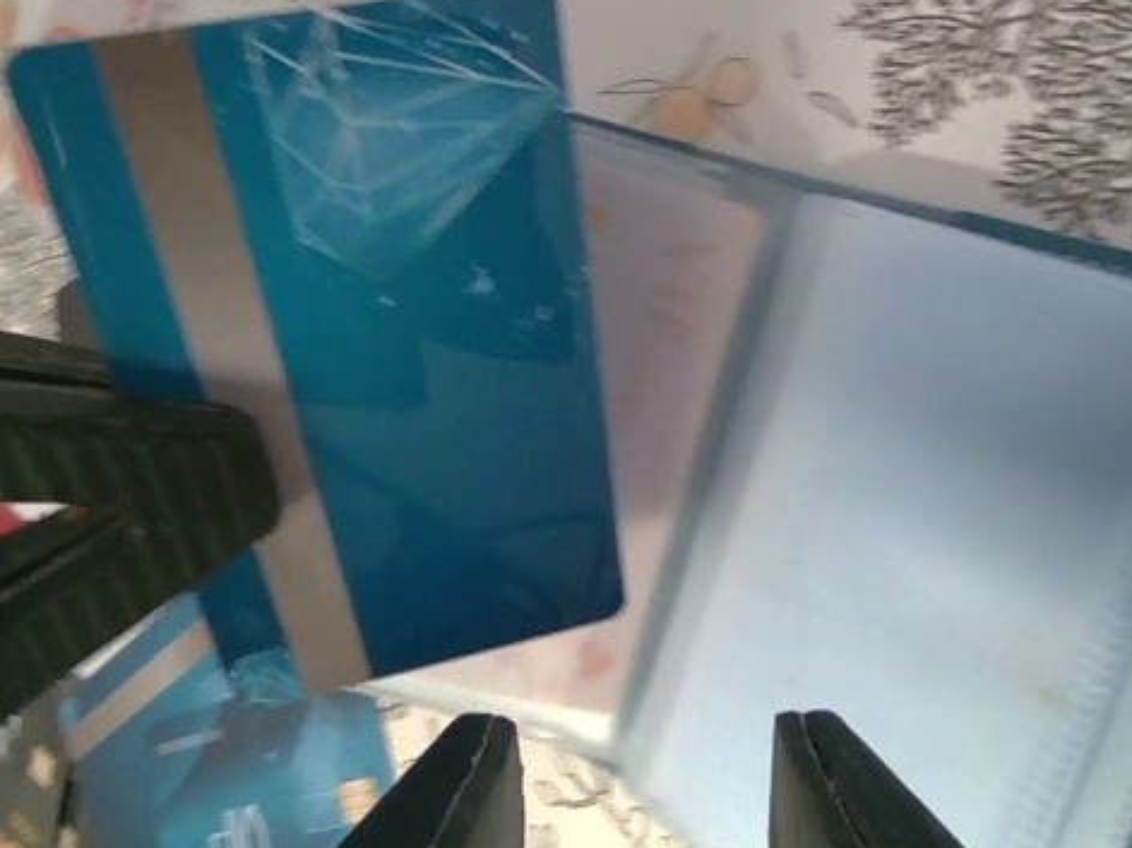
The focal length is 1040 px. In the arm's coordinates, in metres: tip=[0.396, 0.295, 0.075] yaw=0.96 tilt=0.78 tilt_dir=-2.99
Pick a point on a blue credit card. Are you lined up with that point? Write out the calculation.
Blue credit card: pixel (337, 296)
Spot straight below the gripper: (884, 683)
Error right in the picture ≈ -0.035 m
Error up in the picture ≈ 0.047 m
Picture right, in the arm's axes = (cos(yaw), sin(yaw)) = (cos(0.96), sin(0.96)) = (0.574, 0.819)
Picture up, in the arm's axes = (-sin(yaw), cos(yaw)) = (-0.819, 0.574)
Move = error right × picture right + error up × picture up = -0.035 × (0.574, 0.819) + 0.047 × (-0.819, 0.574) = (-0.059, -0.002) m
Target = tip + move = (0.396, 0.295) + (-0.059, -0.002) = (0.337, 0.293) m
Length of the move = √((-0.059)² + (-0.002)²) = 0.059 m
Lined up (within 0.02 m)? 0.059 ≥ 0.02, so no
